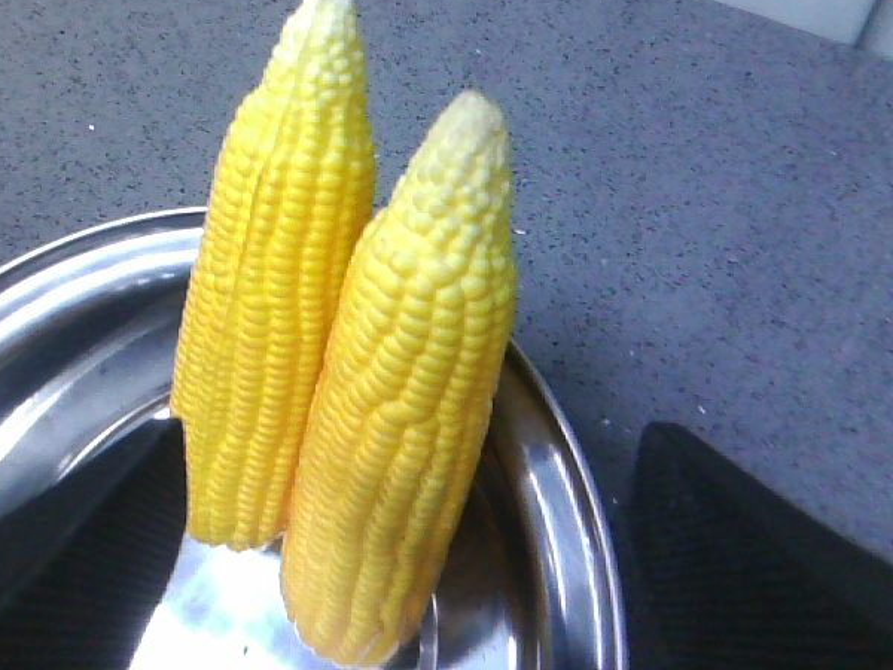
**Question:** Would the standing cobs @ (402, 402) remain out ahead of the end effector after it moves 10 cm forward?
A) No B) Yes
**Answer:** A)

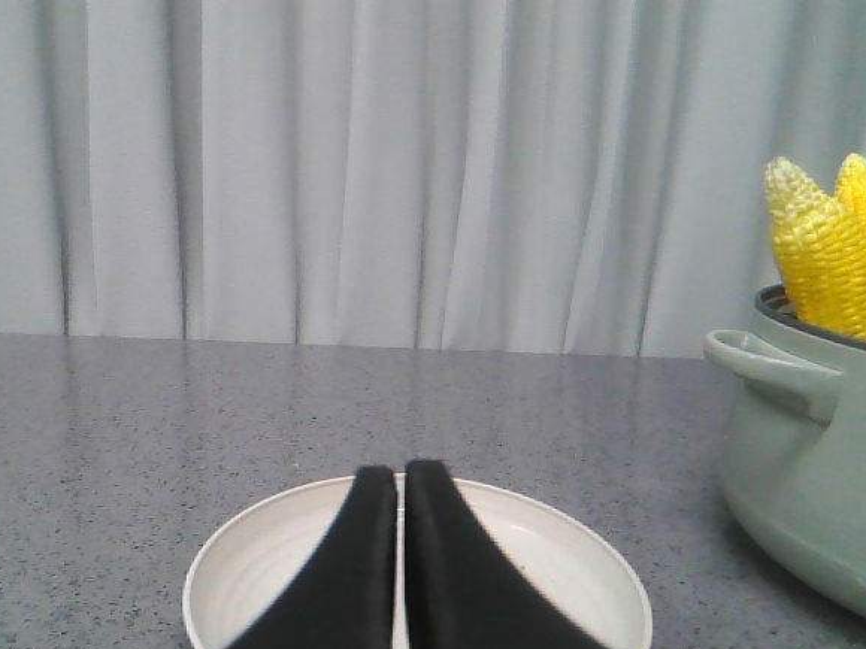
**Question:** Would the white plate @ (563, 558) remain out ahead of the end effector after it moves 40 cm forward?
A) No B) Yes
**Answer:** A)

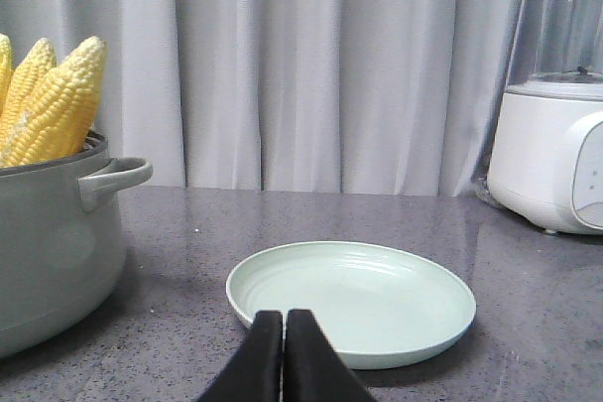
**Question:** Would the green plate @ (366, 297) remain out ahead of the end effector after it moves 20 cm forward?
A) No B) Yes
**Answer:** B)

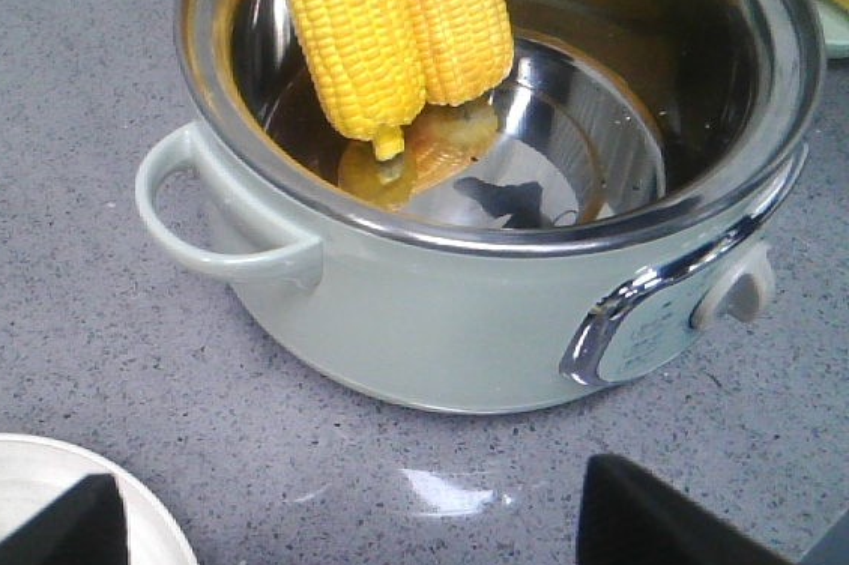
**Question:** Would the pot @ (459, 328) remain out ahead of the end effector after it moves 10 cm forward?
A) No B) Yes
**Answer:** B)

